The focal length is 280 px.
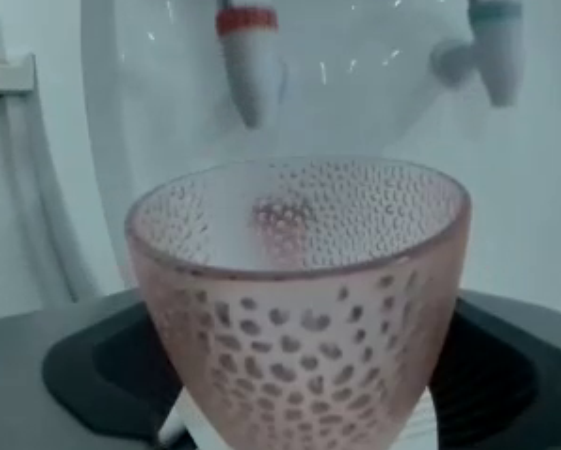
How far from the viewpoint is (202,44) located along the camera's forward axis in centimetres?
12.7

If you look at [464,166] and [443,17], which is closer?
[443,17]

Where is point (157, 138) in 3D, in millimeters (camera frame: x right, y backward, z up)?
(-67, -143, 44)

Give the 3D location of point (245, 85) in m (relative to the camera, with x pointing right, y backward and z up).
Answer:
(-0.015, -0.101, 0.053)

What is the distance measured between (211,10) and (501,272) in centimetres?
25.6

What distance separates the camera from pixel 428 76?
129 mm

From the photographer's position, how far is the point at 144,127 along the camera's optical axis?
140mm

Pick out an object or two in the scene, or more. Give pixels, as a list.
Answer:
- pink cup [298,322]

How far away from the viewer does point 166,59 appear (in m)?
0.126

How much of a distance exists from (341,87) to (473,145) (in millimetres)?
89

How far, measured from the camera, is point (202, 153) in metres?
0.149

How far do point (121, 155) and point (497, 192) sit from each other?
23.0 centimetres

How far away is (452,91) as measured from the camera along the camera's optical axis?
0.430 ft

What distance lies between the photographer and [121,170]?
150 millimetres

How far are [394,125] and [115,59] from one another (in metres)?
0.159

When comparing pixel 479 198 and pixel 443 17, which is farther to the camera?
pixel 479 198

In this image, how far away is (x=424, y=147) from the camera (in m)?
0.146
